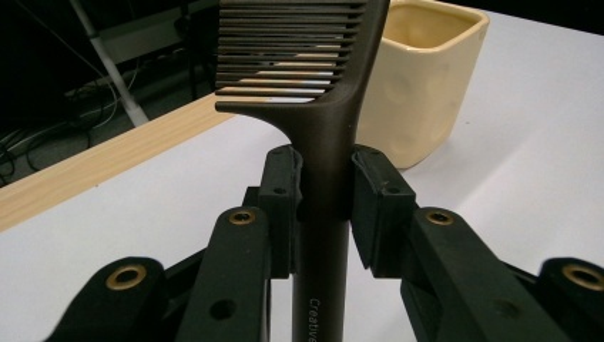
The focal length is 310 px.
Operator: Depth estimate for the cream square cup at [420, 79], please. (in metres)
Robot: Depth: 0.197 m.
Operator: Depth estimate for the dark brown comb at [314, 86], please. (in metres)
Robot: Depth: 0.097 m.
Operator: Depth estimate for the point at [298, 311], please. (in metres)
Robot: Depth: 0.113 m.
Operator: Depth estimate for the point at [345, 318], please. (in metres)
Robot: Depth: 0.188 m.
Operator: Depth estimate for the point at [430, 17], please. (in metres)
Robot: Depth: 0.245 m.
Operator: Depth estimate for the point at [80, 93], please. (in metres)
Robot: Depth: 1.612 m.
